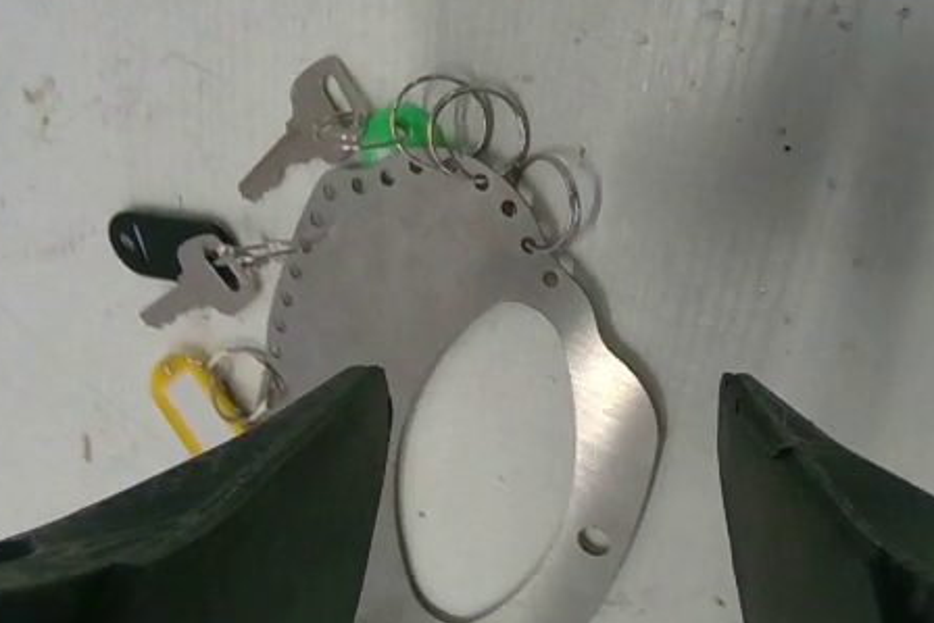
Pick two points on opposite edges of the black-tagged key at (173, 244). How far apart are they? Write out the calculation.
Physical span ≈ 2.1 cm
Endpoints: (173, 213), (173, 280)
Apparent span = 280 - 213 = 67 px
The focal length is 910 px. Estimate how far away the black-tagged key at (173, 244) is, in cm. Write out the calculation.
Depth = focal length × physical span / apparent span = 910 × 2.1 / 67 = 28.5 cm
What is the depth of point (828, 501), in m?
0.089
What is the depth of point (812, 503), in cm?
9.0
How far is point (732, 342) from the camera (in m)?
0.210
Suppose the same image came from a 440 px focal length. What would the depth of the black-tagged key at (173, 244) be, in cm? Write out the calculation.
Depth = focal length × physical span / apparent span = 440 × 2.1 / 67 = 13.8 cm
